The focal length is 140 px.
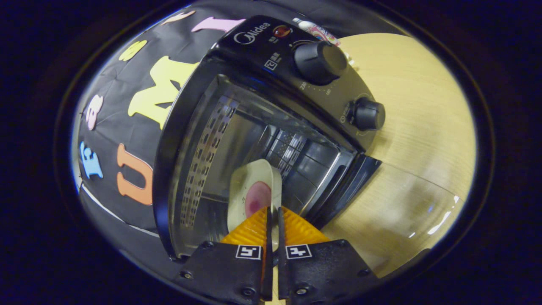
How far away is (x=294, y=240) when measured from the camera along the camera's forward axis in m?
0.077

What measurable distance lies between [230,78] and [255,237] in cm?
12.2

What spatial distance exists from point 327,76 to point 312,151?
13.2 centimetres

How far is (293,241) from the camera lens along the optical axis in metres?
0.076

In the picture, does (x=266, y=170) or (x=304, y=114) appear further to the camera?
(x=266, y=170)

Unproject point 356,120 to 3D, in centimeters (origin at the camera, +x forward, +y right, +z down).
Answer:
(10.7, 8.0, -3.7)

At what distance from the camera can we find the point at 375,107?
0.088 meters

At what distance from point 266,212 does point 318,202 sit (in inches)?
2.81

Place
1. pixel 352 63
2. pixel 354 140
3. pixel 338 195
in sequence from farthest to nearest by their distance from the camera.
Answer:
pixel 352 63 > pixel 338 195 > pixel 354 140

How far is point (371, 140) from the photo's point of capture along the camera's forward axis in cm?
13.5

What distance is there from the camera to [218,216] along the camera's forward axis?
256 mm

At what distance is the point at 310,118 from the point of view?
0.320ft

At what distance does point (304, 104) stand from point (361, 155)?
10.8 cm

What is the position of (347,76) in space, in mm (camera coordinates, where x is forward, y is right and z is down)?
(83, 63, -76)

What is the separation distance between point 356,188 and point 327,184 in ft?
0.125

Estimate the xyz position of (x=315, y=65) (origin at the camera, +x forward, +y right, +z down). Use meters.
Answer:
(0.061, 0.026, -0.061)

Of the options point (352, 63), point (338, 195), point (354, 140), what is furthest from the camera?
point (352, 63)

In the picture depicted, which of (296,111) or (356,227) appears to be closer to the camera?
(296,111)

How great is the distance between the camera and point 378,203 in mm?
124

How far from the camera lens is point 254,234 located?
0.283ft

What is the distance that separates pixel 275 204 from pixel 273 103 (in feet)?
0.361

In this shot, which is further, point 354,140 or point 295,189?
point 295,189

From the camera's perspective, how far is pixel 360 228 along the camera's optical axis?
0.127 m
